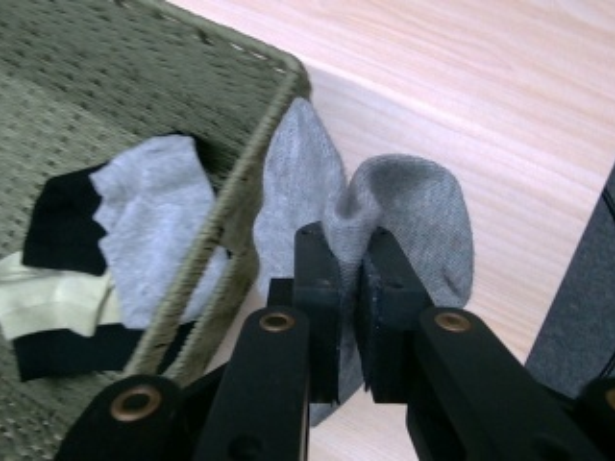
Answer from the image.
[INFO] nearest pick (the point at (243, 294), the point at (393, 302)): the point at (393, 302)
[INFO] grey sock (x, y): (406, 204)
[INFO] estimated 3D distance, the point at (492, 344) to the point at (539, 75): 29.1 cm
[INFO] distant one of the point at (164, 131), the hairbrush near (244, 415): no hairbrush visible
